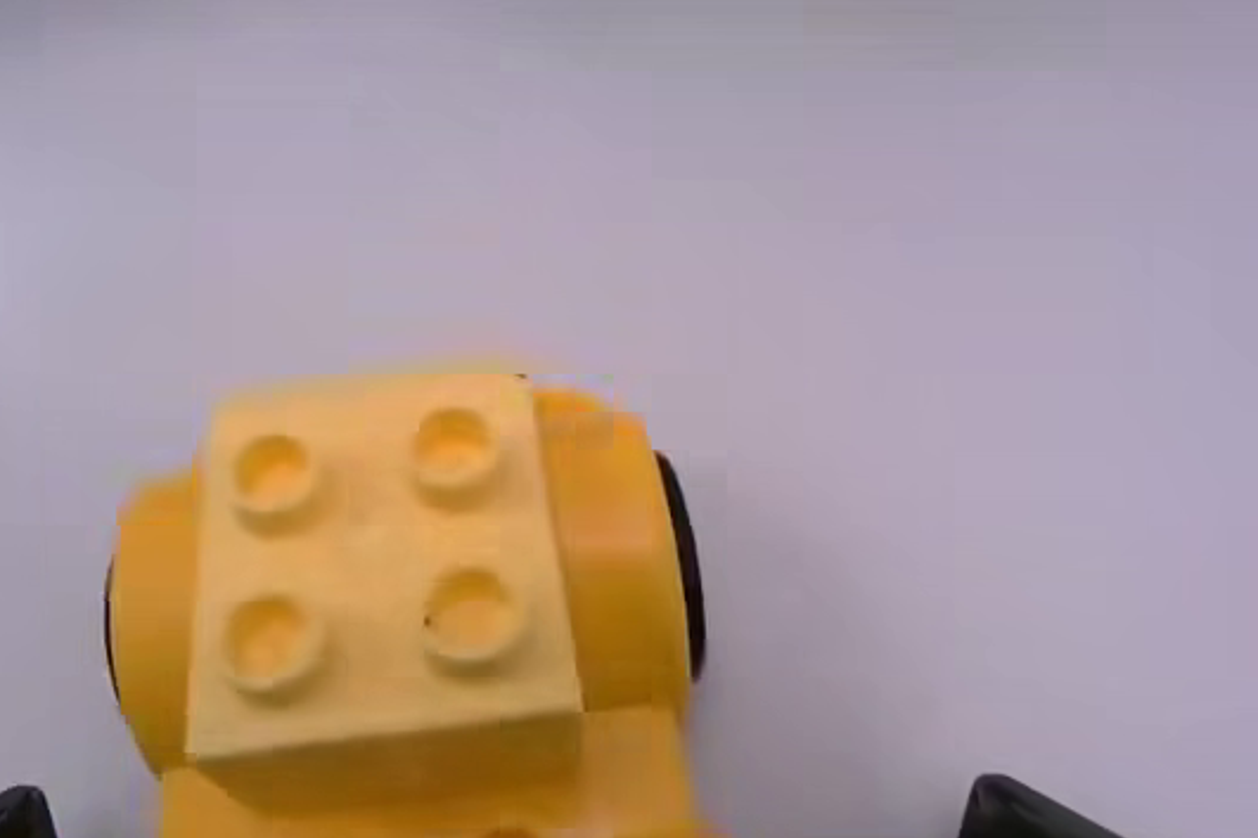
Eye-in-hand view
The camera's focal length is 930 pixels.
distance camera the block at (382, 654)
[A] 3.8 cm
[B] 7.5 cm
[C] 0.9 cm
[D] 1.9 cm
[B]
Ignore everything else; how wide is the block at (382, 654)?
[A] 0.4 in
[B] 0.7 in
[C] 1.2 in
[C]
